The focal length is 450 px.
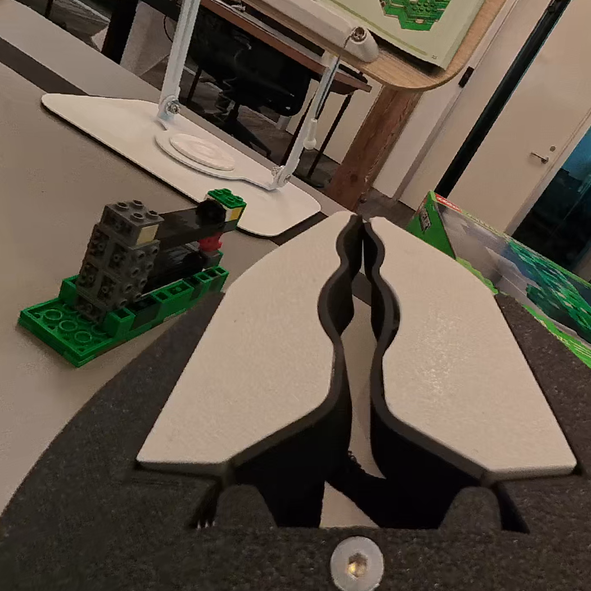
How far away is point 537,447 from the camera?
6.4 cm

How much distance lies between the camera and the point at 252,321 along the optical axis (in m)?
0.091

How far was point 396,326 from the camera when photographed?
0.281ft

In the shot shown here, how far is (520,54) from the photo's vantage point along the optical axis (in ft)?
3.922

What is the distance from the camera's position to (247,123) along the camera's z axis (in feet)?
11.633

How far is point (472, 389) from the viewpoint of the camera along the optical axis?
0.073 m

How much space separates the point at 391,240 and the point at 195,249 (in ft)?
0.555

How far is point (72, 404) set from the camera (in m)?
0.184

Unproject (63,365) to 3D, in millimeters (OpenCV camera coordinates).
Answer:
(-87, 25, 196)

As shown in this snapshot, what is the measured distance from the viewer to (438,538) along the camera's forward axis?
5.3cm

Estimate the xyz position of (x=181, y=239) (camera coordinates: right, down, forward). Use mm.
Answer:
(-50, -28, 218)

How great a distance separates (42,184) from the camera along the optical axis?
0.960 ft

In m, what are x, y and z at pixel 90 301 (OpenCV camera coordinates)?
(-0.082, 0.000, 0.205)
